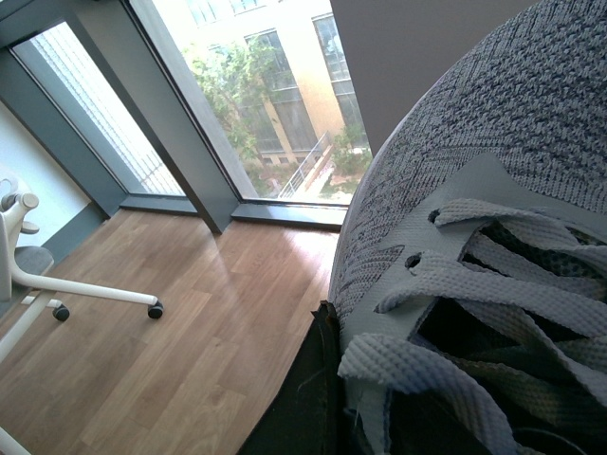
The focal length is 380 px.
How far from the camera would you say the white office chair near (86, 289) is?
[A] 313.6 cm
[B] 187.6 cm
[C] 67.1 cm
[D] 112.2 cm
D
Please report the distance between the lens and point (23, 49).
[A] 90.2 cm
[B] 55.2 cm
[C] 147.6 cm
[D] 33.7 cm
C
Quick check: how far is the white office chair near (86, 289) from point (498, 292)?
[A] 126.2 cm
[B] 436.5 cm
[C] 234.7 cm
A
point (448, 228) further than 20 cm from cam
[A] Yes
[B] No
B
